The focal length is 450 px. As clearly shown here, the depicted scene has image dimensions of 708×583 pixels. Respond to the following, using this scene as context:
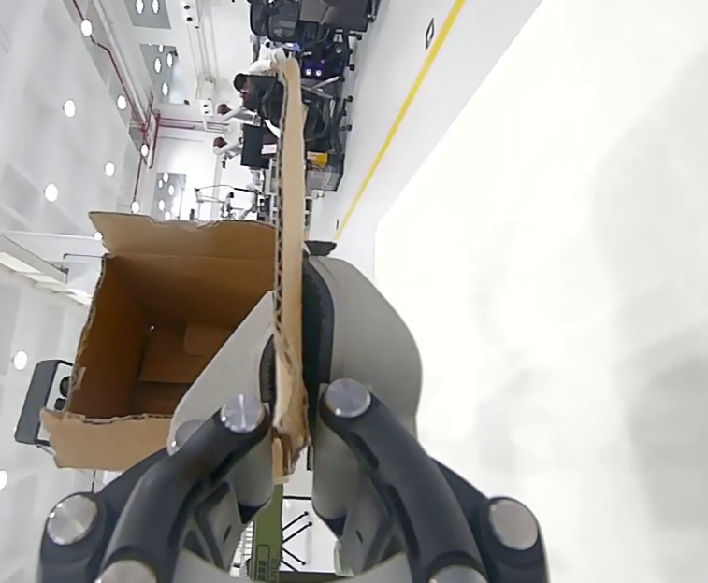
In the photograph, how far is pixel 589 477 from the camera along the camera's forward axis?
0.903 feet

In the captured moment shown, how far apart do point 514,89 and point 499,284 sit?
17.0 cm

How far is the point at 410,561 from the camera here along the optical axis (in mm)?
64

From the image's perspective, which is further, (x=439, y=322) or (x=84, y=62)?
(x=84, y=62)

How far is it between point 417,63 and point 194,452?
263.0 centimetres

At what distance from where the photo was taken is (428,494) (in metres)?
0.07

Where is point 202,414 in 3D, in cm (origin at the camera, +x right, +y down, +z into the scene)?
(-3.1, 2.5, 8.8)

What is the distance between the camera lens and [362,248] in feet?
10.51

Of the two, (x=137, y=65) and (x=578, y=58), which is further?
(x=137, y=65)

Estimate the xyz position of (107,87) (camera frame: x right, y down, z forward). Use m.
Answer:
(-3.937, -3.258, 6.679)

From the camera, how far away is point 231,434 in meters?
0.08

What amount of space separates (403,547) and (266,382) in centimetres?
4.4

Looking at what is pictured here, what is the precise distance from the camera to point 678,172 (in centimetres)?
23.1

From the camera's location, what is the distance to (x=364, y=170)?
10.806ft

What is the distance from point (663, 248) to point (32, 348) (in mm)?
6897

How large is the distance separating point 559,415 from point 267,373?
0.27 metres

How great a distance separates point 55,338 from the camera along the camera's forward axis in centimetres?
592.9

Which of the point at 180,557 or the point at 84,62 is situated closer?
the point at 180,557

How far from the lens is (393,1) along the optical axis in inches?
111.79

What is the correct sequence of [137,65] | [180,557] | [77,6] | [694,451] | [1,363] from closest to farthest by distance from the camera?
[180,557] → [694,451] → [1,363] → [77,6] → [137,65]

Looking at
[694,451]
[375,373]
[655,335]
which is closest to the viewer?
[375,373]

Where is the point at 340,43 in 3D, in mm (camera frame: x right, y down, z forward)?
(-109, -2055, 3648)

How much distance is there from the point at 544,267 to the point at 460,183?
0.579ft
